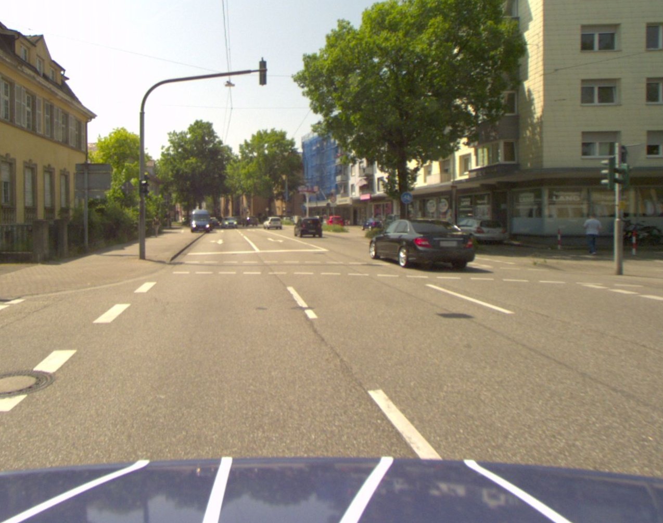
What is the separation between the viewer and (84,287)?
11005 millimetres

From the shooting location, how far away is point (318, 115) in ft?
101

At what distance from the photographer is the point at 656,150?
29285 mm

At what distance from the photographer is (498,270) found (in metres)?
17.5

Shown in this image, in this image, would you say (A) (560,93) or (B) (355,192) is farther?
(B) (355,192)

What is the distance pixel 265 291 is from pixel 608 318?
260 inches

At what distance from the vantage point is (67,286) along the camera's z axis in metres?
10.8

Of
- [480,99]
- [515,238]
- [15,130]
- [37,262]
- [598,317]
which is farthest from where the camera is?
[515,238]

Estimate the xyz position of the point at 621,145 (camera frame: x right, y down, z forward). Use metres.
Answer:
(14.73, -6.34, 28.86)

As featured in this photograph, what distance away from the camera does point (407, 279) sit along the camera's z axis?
1421cm

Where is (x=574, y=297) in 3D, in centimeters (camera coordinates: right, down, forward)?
(509, 72, 1202)

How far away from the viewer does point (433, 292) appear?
471 inches

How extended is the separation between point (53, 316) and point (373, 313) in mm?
5760

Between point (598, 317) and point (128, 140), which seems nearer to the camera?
point (598, 317)

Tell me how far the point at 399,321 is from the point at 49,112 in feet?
78.9

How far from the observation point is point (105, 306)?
8.67m

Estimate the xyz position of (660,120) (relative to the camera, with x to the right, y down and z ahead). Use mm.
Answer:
(16560, -7586, 28826)

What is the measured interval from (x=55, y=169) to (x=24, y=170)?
4.07 metres

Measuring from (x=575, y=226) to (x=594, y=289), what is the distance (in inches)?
647

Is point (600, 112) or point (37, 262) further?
point (600, 112)

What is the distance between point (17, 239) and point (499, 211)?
2841cm

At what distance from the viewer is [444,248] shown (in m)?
12.7

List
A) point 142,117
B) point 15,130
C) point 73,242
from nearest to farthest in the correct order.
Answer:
point 142,117 < point 73,242 < point 15,130
